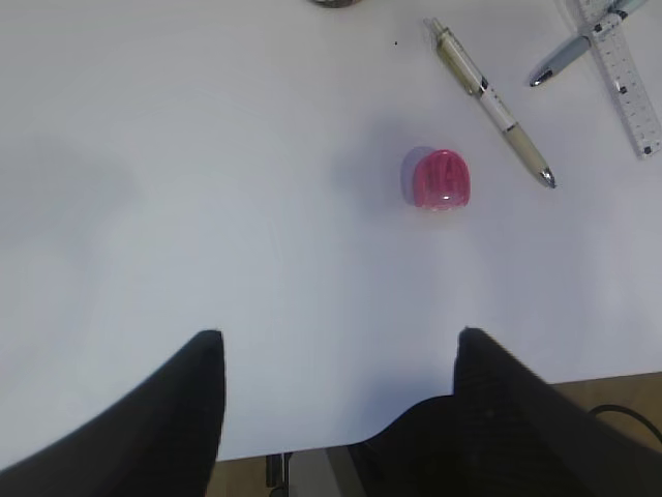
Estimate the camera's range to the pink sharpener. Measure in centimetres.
34.8

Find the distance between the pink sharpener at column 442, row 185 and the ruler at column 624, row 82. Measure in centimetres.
17.1

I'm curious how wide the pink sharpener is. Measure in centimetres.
3.8

